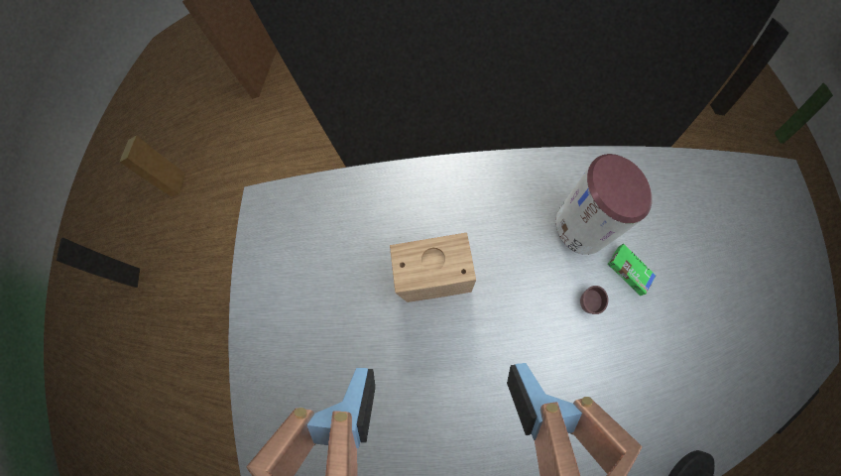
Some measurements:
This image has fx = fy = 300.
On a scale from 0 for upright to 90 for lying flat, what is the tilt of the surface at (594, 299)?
~89°
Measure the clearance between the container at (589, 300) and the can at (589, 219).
~3.9 centimeters
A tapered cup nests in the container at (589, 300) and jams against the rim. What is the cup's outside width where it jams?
~2.9 centimeters
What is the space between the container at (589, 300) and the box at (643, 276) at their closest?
~3.4 centimeters
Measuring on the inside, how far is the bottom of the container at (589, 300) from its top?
~1.1 centimeters
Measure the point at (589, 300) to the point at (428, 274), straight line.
~19.4 centimeters
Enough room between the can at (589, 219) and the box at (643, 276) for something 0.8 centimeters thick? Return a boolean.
true
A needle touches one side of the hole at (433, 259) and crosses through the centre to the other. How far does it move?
~2.2 centimeters
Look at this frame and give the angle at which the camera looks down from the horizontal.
~70°
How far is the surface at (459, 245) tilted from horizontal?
~0°
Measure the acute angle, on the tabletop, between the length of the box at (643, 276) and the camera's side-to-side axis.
~45°
